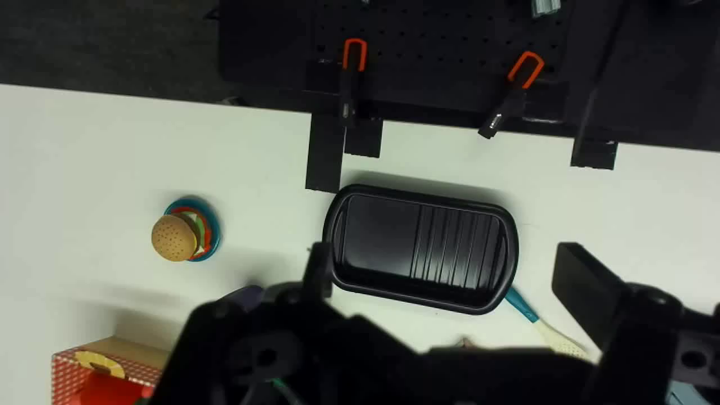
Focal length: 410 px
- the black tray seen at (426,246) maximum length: 26cm
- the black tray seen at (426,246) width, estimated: 15cm
